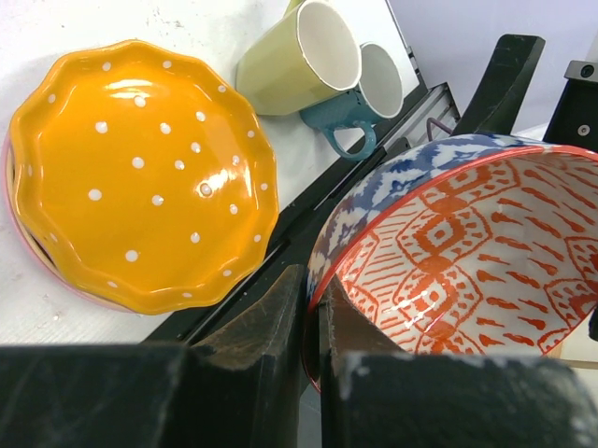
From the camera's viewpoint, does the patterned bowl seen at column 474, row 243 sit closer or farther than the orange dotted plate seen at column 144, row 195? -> closer
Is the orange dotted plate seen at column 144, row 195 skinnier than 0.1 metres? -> Nope
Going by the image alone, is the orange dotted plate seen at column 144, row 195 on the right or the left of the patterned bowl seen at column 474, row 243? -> left
